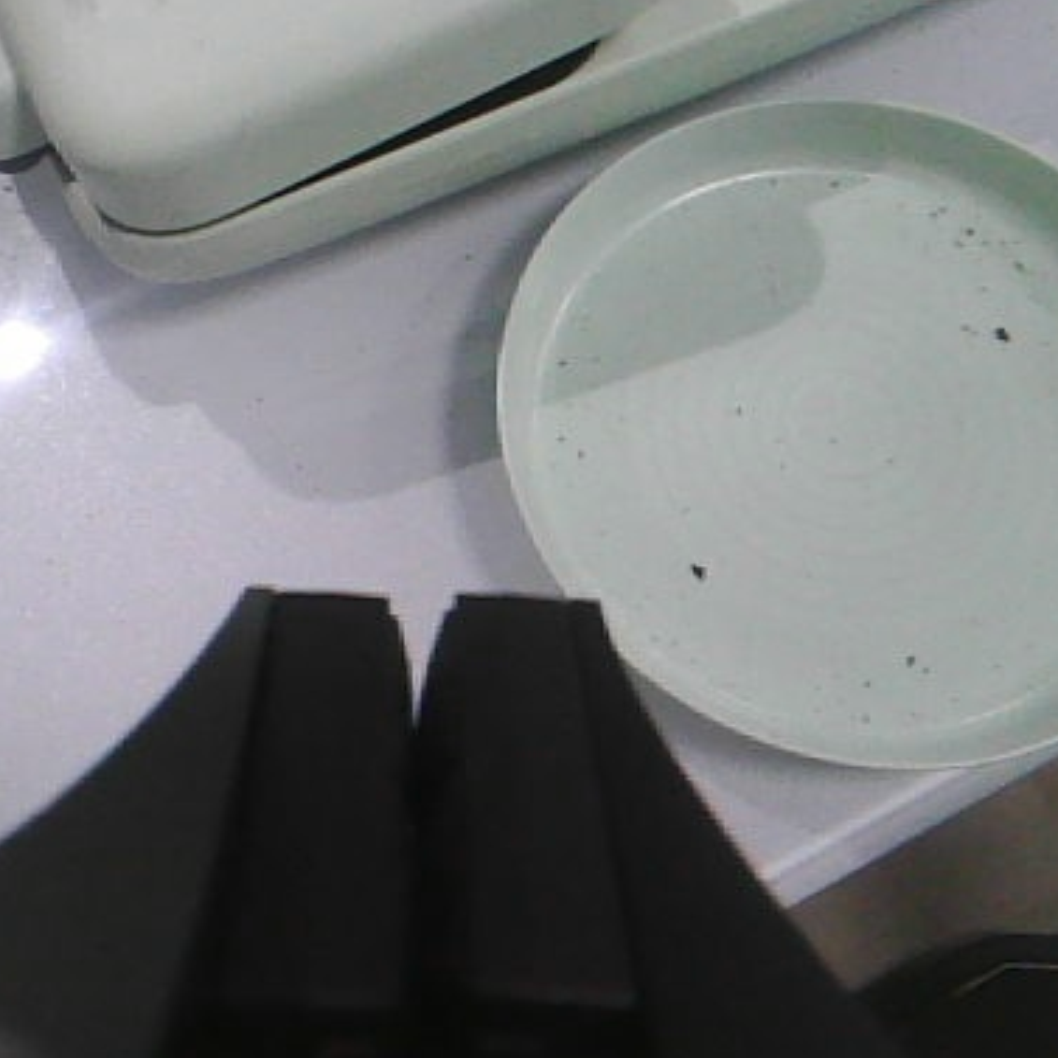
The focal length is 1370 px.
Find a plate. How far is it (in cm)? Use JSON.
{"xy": [865, 416], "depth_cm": 36.9}
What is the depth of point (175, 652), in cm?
35.1
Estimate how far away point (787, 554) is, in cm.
35.5
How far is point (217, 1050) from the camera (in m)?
0.072
